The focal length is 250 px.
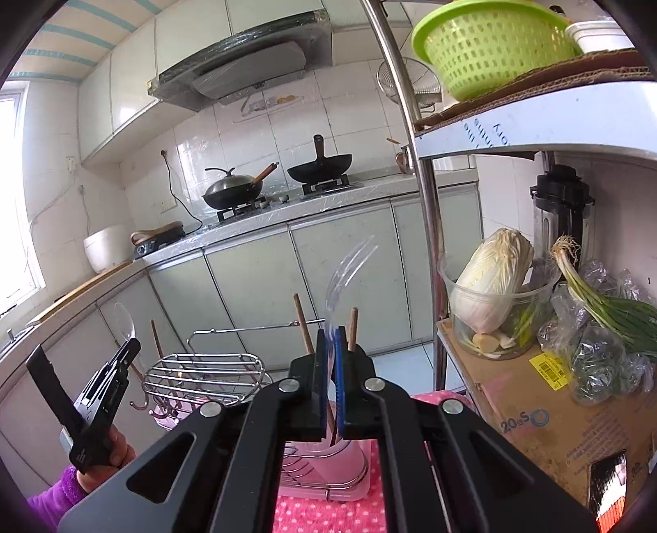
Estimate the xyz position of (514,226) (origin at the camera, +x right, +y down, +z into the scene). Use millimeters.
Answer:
(627, -148, 679)

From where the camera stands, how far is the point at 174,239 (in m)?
1.126

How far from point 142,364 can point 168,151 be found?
4.400 ft

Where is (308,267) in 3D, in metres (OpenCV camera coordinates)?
(-0.080, -0.010, 0.996)

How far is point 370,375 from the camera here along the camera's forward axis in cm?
8.7

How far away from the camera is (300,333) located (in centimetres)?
111.7

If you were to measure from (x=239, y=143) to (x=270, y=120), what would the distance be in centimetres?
23.5

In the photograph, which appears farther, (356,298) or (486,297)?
(356,298)

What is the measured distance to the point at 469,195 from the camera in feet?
2.845

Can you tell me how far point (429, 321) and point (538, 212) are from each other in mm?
789

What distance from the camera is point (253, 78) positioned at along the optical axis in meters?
1.079

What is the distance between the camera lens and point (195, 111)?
119.7 cm

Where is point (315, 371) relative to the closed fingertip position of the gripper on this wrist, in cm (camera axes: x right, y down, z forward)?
(-0.6, 0.1, -4.1)

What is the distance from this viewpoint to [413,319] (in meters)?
1.078

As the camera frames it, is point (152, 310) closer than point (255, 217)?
No

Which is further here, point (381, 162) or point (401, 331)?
point (381, 162)

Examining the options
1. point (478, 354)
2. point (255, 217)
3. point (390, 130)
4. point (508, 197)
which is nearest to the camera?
point (478, 354)

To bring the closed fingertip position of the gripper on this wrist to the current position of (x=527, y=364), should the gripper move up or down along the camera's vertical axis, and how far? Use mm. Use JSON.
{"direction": "down", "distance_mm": 125}

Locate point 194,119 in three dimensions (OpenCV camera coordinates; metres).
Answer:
(-0.869, -0.980, 1.250)

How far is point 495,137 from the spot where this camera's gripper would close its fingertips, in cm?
22.9

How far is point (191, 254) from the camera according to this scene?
3.233 ft

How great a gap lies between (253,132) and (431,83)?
3.949 ft

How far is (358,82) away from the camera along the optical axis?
46.38 inches

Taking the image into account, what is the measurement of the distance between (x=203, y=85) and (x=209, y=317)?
3.991ft

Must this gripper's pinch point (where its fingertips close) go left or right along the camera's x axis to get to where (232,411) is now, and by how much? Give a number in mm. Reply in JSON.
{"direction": "left", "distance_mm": 32}

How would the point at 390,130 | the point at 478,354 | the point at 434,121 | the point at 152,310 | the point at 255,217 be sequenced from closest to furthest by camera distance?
the point at 434,121, the point at 478,354, the point at 255,217, the point at 152,310, the point at 390,130

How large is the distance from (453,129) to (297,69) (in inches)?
52.73
